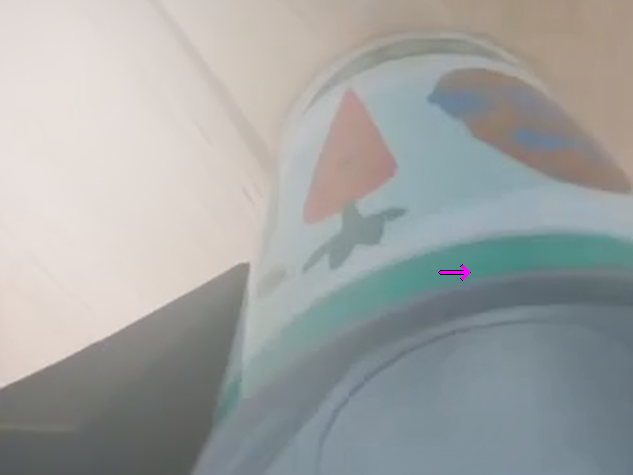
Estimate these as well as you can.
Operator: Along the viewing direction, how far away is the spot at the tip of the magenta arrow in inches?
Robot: 2.3 inches
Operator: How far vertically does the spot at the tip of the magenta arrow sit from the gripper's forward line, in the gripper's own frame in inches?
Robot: Up by 1.1 inches
